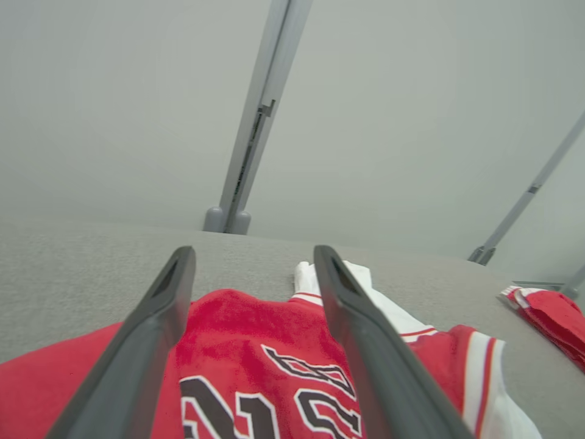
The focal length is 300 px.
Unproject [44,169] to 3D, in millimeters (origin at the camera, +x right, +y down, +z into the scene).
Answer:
(-452, -91, 496)

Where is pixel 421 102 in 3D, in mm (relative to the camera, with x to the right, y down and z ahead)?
(294, -269, 711)

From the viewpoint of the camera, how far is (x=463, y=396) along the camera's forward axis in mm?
181

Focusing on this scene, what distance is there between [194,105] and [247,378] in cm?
49.0

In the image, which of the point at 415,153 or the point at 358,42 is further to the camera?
the point at 415,153

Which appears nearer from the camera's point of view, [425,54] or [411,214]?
[425,54]

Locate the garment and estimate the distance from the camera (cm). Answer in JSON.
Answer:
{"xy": [250, 341], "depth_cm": 20.8}

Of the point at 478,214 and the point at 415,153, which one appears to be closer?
the point at 415,153

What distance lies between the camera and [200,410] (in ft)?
0.506

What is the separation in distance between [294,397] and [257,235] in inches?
23.08

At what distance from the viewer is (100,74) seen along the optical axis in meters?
0.453

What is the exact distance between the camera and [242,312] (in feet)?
0.727

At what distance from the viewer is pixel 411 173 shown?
0.820m

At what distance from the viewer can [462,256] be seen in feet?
3.704

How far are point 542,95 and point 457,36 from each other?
370 mm

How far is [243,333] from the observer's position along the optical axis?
21.6 centimetres

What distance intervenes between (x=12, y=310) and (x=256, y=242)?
255 millimetres

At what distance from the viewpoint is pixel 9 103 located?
16.72 inches
